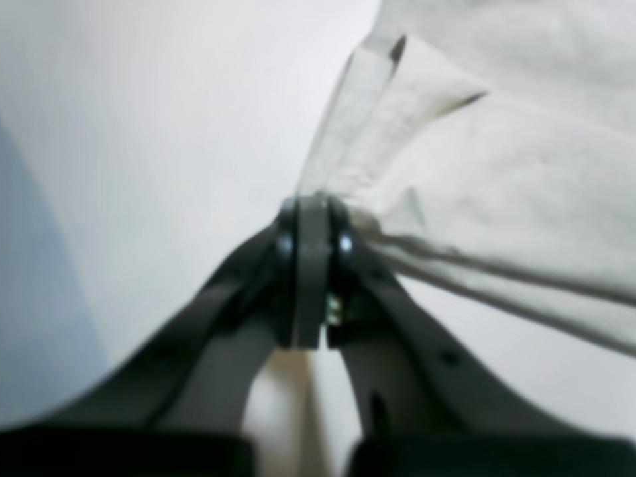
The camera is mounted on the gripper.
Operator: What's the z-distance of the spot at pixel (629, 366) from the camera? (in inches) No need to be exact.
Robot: 6
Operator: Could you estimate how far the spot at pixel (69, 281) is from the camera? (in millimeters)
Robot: 154
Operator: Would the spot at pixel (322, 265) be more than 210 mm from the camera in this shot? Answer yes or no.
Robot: no
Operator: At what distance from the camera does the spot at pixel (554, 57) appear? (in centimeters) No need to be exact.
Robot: 14
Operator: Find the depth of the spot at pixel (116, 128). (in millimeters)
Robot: 152
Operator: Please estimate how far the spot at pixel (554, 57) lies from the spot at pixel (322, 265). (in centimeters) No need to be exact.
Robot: 13
